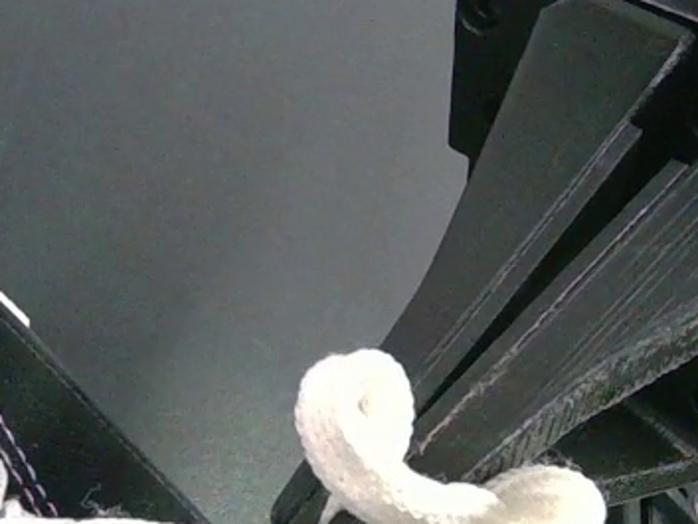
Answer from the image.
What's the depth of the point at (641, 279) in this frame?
Roughly 8.4 cm from the viewpoint.
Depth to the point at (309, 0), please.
Close to 31.7 cm.
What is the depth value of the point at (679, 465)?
The depth is 11.0 cm.
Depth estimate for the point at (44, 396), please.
Around 12.6 cm.
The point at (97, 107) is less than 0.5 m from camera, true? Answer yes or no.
Yes
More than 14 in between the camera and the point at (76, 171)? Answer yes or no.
No
